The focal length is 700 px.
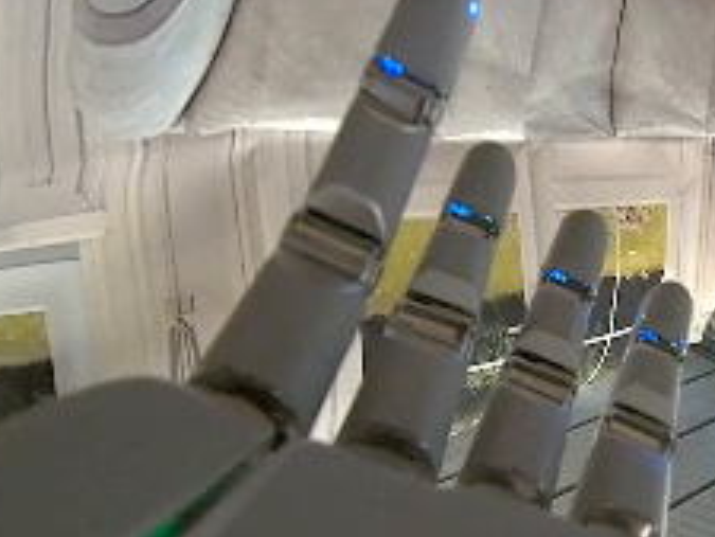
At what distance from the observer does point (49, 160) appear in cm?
48.8

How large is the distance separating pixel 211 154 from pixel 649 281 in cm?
42.7

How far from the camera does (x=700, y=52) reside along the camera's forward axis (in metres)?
0.689

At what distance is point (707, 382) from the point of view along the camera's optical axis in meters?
2.155

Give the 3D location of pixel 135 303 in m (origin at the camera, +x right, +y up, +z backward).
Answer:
(-0.137, -0.024, -0.553)

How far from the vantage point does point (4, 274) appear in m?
0.528

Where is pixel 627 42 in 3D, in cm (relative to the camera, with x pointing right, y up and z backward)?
(25.7, 20.5, -65.3)

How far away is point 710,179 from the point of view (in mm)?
721

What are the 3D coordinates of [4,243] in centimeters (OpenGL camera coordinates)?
(-19.3, 1.1, -51.2)

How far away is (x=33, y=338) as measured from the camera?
1.776ft

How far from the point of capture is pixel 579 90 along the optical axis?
65.0 cm

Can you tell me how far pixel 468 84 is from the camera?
60.4cm

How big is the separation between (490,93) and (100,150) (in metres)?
0.290

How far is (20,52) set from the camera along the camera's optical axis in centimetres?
43.8
